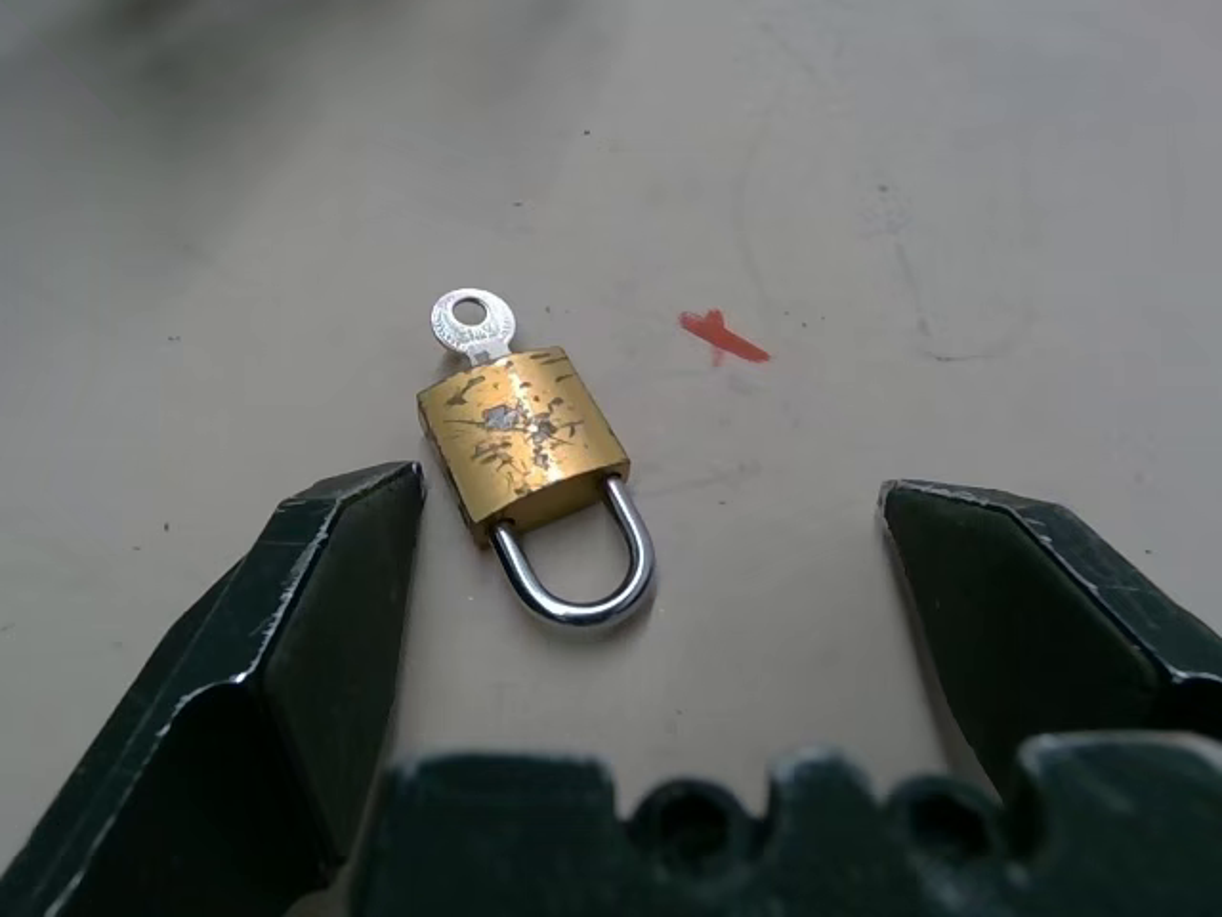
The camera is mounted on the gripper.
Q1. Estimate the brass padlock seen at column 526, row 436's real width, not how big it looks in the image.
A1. 2.4 cm

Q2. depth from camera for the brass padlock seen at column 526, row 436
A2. 10.4 cm

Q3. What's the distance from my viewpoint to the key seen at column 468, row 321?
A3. 12.5 cm

